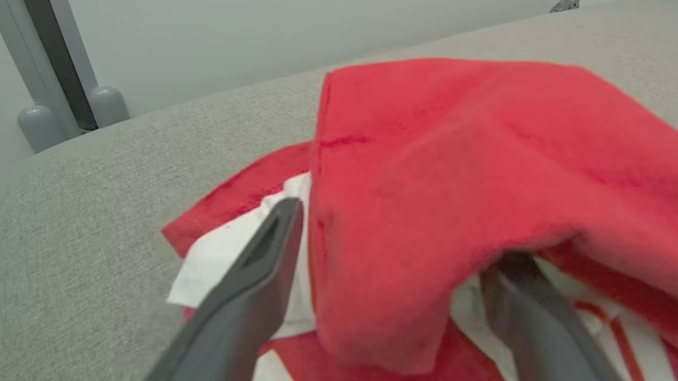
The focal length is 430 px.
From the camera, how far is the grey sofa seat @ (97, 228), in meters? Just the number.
0.259
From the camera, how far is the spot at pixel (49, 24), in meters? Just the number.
0.510
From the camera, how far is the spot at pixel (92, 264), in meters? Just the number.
0.238
